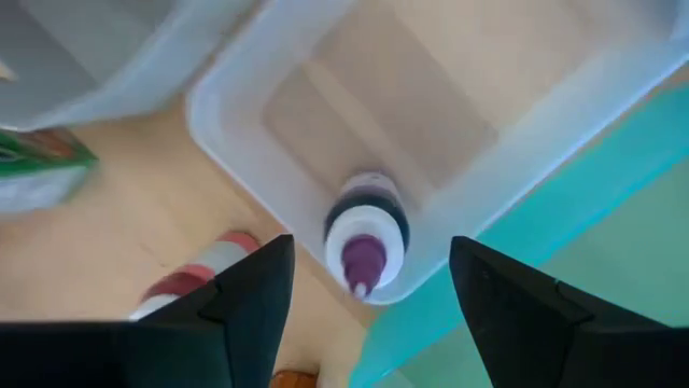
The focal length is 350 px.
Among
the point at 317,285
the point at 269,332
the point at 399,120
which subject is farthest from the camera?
the point at 317,285

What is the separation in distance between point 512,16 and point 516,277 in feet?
0.552

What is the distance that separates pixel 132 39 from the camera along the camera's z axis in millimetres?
208

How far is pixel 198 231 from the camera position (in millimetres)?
230

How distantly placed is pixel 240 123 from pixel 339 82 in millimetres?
65

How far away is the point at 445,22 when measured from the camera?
0.192 meters

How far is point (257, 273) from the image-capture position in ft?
0.256

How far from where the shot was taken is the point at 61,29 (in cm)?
21.2

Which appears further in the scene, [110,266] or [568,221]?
[110,266]

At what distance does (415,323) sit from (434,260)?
0.041 meters

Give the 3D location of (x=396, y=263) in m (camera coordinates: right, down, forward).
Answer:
(0.018, 0.024, 0.119)

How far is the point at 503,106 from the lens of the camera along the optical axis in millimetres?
197

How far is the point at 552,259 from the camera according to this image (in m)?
0.211

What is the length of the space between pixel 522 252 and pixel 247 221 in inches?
6.79

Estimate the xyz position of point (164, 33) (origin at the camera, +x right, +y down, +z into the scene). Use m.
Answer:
(-0.079, -0.070, 0.153)

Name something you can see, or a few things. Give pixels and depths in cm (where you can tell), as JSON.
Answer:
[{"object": "clear bin", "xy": [269, 65]}, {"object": "purple-capped bottle", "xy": [366, 246], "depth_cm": 11.4}]

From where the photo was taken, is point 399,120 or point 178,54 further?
point 399,120

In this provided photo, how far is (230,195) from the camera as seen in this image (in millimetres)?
223
